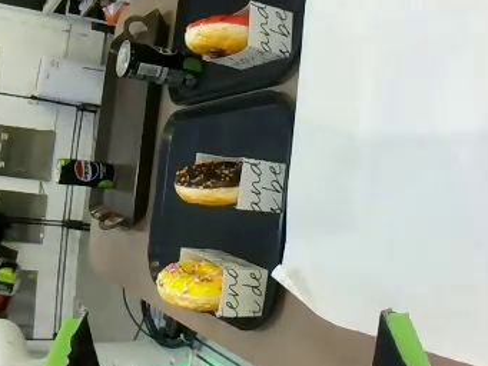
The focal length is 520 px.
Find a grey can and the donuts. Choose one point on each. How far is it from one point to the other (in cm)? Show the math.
Grey can: pixel (150, 67), depth ≈ 68.3 cm
Donuts: pixel (193, 285), depth ≈ 55.0 cm
Gap in the image plane ≈ 27.3 cm
Depth gap = 68.3 - 55.0 = 13.3 cm
Straight-line distance = sqrt(gap in the image plane^2 + depth gap^2) = sqrt(27.3^2 + 13.3^2) = 30.4 cm
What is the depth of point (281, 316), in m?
0.517
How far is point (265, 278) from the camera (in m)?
0.535
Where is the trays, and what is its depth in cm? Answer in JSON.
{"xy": [208, 235], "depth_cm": 66.5}
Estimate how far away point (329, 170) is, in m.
0.428
